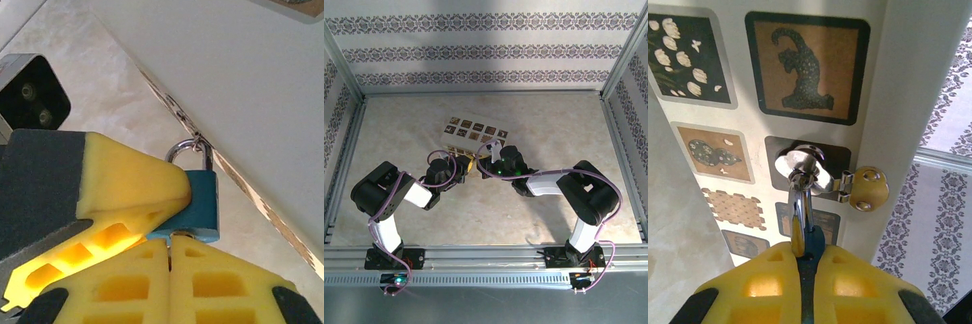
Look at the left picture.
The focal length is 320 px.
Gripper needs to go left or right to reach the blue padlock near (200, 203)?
right

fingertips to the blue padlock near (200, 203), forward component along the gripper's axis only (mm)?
15 millimeters

